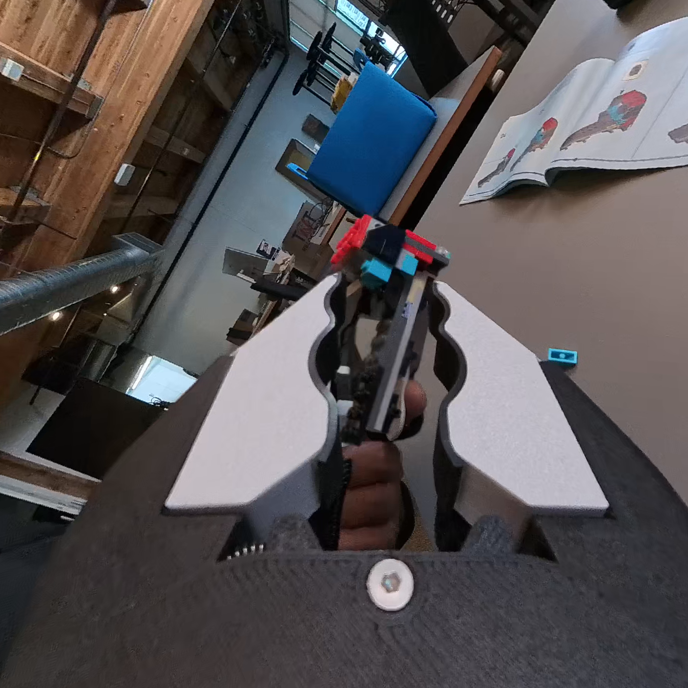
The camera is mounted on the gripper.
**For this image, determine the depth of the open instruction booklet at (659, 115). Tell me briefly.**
In this image, the depth of the open instruction booklet at (659, 115) is roughly 234mm.

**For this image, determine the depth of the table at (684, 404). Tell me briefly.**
In this image, the depth of the table at (684, 404) is roughly 157mm.

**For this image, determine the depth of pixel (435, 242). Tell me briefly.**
In this image, the depth of pixel (435, 242) is roughly 534mm.

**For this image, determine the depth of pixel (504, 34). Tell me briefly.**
In this image, the depth of pixel (504, 34) is roughly 2913mm.

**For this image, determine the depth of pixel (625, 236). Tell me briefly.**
In this image, the depth of pixel (625, 236) is roughly 226mm.

